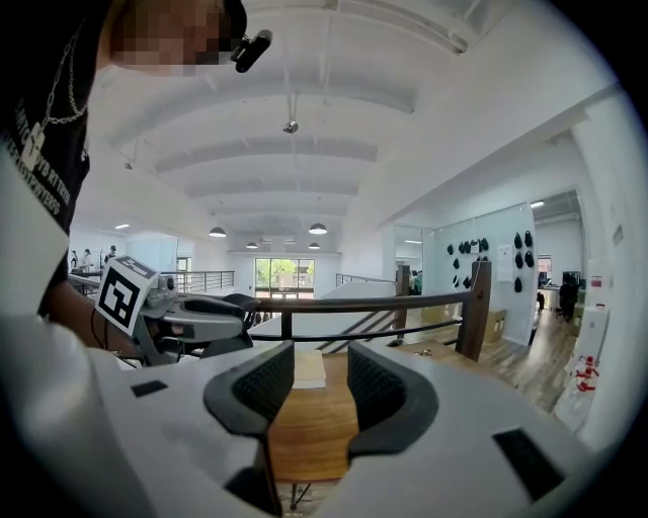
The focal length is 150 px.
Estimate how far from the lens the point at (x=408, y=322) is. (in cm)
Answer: 329.4 centimeters
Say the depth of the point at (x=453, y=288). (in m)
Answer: 2.977 meters
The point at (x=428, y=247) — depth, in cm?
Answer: 360.0 centimeters
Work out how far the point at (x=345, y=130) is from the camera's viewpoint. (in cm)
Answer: 223.4 centimeters
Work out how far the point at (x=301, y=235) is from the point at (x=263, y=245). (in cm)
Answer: 150.6 centimeters
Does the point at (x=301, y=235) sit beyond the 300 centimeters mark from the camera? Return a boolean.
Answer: true
